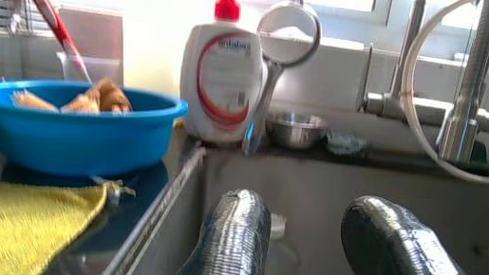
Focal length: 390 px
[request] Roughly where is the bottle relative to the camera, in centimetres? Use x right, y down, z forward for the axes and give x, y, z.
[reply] [-6.9, -12.2, 43.4]
